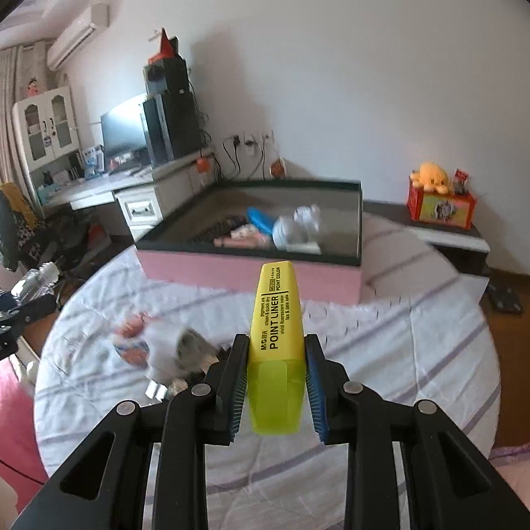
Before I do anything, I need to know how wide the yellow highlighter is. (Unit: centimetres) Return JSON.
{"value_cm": 2.3}
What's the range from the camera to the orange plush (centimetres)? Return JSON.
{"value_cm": 87.4}
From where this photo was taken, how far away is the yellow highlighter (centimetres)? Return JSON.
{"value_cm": 9.9}
